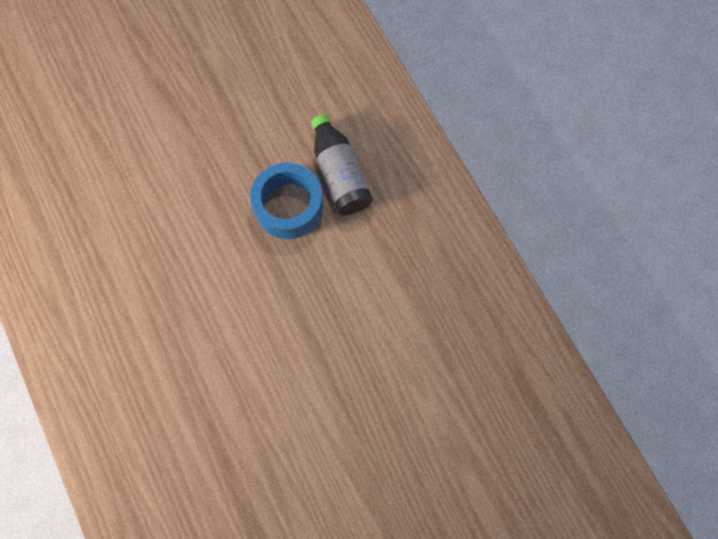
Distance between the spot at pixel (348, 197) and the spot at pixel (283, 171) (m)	0.109 m
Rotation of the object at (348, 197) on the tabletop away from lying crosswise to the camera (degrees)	69 deg
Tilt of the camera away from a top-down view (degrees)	16 deg
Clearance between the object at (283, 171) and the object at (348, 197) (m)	0.012 m
